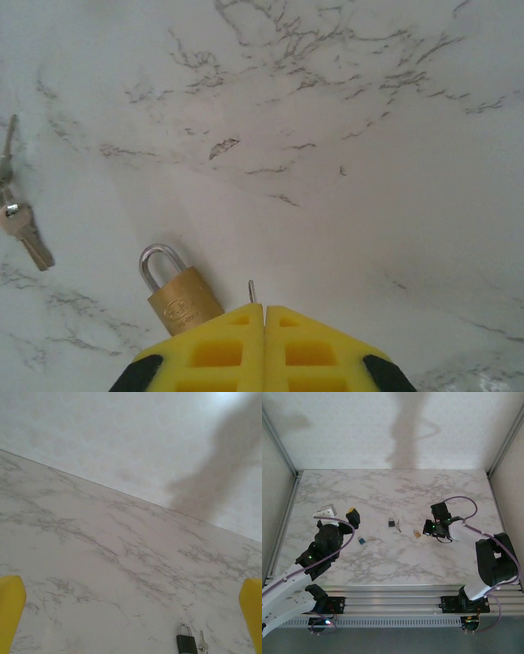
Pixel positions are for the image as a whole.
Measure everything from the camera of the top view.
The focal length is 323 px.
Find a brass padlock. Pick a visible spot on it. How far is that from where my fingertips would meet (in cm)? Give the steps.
Where the fingertips would meet: pixel (263, 323), depth ≈ 9.3 cm
Brass padlock: pixel (182, 301), depth ≈ 12.9 cm
Ahead = object depth - fingertip depth = 12.9 - 9.3 = 3.6 cm
Right of the fingertips ≈ -3.3 cm
Down from the fingertips ≈ 0.5 cm
Straight-line distance = sqrt(ahead^2 + right^2 + down^2) = sqrt(3.6^2 + (-3.3)^2 + 0.5^2) = 4.9 cm
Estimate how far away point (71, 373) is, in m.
0.166
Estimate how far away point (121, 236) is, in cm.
15.1
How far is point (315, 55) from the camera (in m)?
0.119
